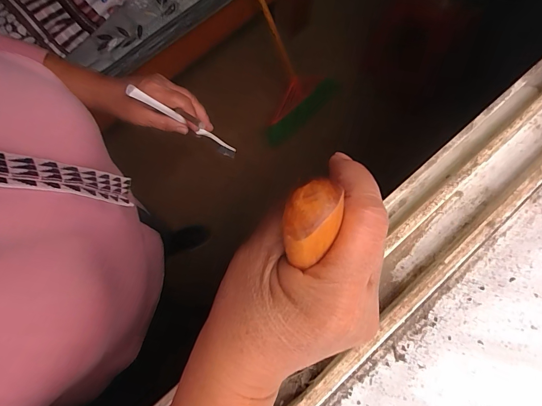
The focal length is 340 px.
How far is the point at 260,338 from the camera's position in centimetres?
14.0

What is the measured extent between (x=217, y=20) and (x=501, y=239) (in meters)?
1.31

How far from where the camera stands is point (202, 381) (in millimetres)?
157

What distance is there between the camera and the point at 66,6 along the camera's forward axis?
970mm

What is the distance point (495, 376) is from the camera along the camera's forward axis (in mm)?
270

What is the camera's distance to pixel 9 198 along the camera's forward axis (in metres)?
0.21

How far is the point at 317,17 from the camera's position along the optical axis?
4.583 feet

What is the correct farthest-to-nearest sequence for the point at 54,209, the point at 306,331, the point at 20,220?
the point at 54,209, the point at 20,220, the point at 306,331

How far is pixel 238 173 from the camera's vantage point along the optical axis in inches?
62.57

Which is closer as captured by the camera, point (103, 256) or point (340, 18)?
point (103, 256)

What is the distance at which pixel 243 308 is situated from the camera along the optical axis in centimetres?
14.4

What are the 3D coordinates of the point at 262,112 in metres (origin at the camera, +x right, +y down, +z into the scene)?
(-0.038, -0.377, 1.398)

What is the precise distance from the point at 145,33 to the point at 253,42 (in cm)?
48.6

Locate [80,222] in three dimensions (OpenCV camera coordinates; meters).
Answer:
(-0.146, 0.015, 0.258)

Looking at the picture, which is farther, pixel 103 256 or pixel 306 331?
pixel 103 256

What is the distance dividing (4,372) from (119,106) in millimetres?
299

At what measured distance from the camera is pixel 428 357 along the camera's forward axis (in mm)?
273

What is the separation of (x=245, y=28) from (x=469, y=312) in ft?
4.30

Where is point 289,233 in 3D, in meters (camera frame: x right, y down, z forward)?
(0.006, 0.010, 0.113)

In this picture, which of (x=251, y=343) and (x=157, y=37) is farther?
(x=157, y=37)

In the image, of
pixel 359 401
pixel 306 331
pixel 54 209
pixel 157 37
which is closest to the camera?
pixel 306 331

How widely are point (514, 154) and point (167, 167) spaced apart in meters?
1.44

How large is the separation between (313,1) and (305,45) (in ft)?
0.54
